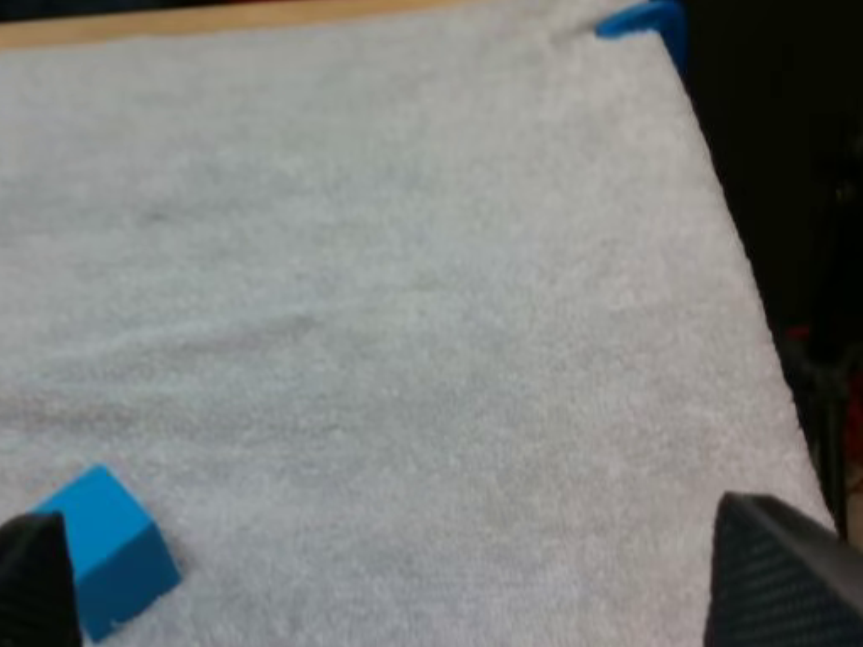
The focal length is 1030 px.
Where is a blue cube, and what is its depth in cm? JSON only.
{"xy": [125, 570], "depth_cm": 36.2}
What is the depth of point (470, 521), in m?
0.388
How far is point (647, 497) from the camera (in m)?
0.387
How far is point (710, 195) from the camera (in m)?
0.503
